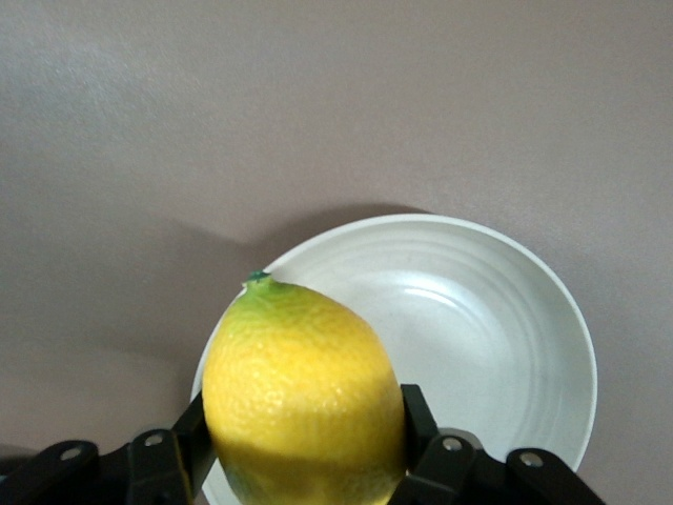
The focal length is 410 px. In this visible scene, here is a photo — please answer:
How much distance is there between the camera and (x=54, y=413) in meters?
0.200

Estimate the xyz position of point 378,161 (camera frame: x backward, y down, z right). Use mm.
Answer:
(-194, -46, 18)

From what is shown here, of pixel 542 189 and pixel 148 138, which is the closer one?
pixel 148 138

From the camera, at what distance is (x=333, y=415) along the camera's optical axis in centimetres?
11.3

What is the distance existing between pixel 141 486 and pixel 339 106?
0.161 metres

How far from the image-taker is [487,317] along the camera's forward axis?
0.207 metres

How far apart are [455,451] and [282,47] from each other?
6.75 inches

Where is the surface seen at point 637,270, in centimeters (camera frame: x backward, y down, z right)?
(-22.2, 0.8, 16.4)

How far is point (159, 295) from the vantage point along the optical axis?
195 mm

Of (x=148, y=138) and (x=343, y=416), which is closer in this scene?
(x=343, y=416)

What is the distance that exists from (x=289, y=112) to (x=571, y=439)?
21.7 cm

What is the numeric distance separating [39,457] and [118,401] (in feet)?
0.343

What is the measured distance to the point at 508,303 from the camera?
0.204m

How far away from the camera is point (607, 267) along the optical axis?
219 millimetres

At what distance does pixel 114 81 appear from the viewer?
0.175 metres

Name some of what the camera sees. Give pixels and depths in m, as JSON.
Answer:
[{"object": "lemon", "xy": [304, 395], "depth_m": 0.113}, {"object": "pinkish-white plate", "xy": [494, 347], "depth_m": 0.212}]

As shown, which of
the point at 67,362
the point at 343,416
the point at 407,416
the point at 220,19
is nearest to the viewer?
the point at 343,416

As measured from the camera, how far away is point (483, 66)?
0.192m
